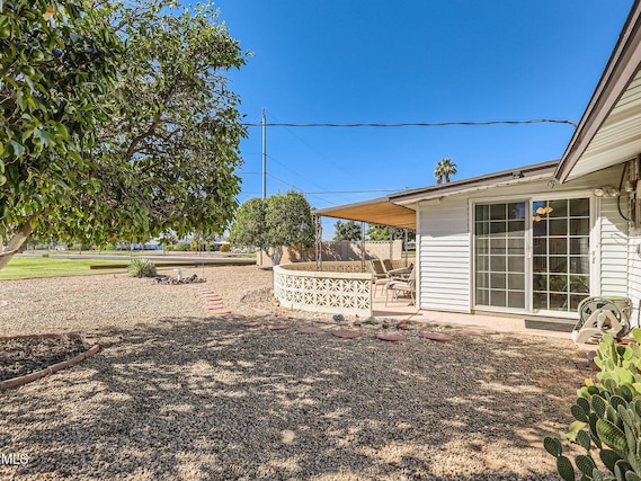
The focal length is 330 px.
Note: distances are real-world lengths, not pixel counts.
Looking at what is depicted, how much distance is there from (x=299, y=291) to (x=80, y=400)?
4978mm

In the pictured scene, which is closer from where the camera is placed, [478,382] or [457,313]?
[478,382]

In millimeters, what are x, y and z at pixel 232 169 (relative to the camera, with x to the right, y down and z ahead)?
(-1304, -1045, 4870)

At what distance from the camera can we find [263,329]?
5.95m

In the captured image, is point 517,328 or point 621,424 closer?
point 621,424

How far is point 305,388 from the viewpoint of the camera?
11.5 feet

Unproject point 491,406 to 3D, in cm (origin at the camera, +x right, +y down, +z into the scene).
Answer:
(159, 155, 319)

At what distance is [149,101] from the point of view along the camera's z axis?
4082mm

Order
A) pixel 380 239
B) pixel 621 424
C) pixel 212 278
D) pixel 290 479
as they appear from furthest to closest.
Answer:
pixel 380 239 → pixel 212 278 → pixel 290 479 → pixel 621 424

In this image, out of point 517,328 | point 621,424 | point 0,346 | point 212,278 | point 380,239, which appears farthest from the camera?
point 380,239

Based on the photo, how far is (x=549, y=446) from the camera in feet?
5.87

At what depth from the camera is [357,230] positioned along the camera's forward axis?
140ft

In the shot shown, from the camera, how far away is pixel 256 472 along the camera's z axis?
2172mm

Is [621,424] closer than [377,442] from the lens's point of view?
Yes

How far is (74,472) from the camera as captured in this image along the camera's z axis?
83.5 inches

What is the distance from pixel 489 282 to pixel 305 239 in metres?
14.8

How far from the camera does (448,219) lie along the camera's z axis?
7.19 meters

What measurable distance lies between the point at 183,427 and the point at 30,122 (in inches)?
96.8

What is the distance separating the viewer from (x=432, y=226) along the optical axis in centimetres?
738

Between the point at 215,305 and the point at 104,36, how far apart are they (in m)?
6.70

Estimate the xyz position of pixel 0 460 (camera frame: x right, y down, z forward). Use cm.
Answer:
(-224, 153, 223)

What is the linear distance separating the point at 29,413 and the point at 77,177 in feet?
7.05

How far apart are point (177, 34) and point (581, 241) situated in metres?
7.33
